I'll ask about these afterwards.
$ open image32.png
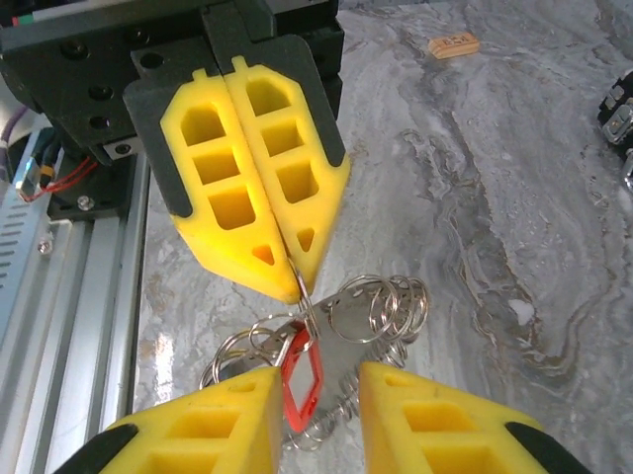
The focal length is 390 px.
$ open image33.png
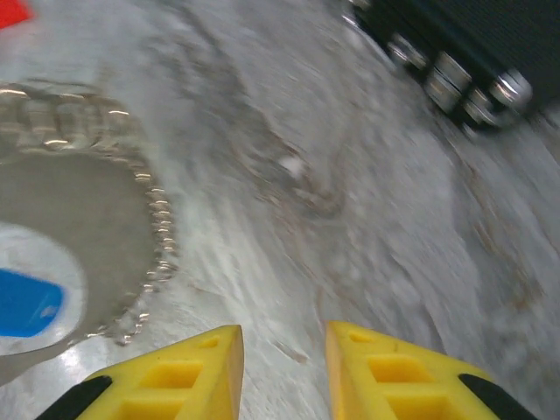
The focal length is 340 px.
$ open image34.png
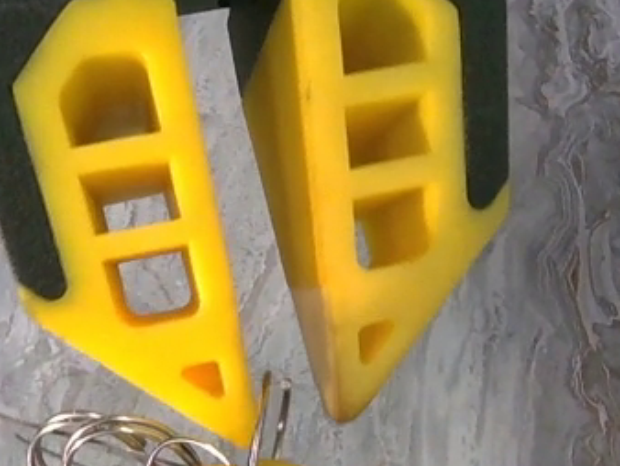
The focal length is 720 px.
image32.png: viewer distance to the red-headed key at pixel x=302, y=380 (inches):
9.9
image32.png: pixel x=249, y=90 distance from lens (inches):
4.2
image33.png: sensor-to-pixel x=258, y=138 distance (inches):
12.0
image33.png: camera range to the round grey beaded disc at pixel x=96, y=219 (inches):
10.5
